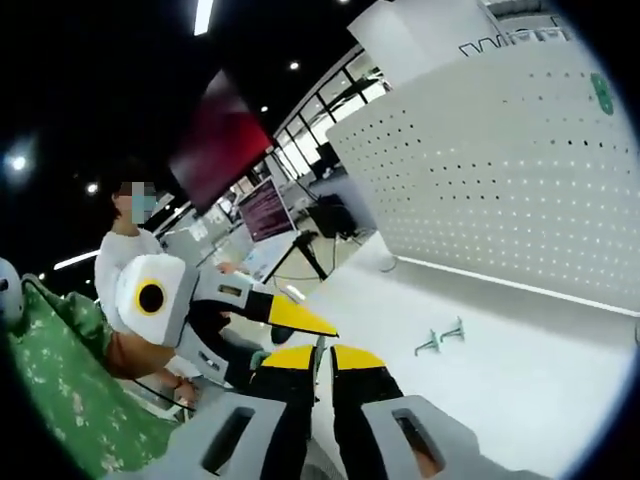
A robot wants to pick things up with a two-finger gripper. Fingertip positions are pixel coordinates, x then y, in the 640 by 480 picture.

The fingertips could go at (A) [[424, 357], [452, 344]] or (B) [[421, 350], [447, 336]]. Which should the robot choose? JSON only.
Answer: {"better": "B", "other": "misses"}

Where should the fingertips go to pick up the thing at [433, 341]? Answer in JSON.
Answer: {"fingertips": [[428, 348], [438, 330]]}

